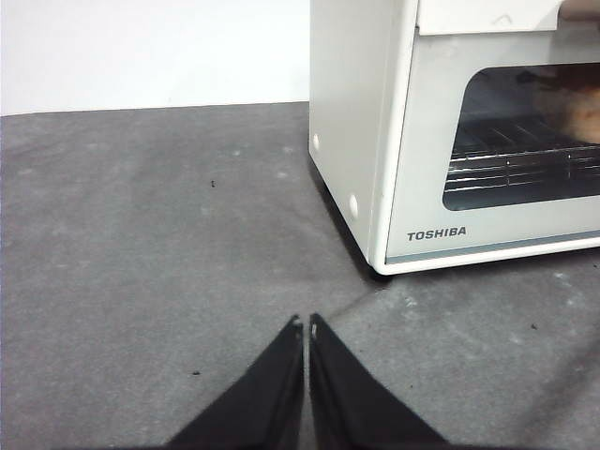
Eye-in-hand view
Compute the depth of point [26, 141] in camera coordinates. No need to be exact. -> ~0.55 m
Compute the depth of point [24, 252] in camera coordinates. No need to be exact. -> ~0.35 m
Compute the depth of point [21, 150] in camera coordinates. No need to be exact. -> ~0.52 m
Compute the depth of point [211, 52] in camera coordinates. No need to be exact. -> ~0.62 m
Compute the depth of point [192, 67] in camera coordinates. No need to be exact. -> ~0.63 m
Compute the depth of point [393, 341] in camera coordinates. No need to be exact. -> ~0.27 m
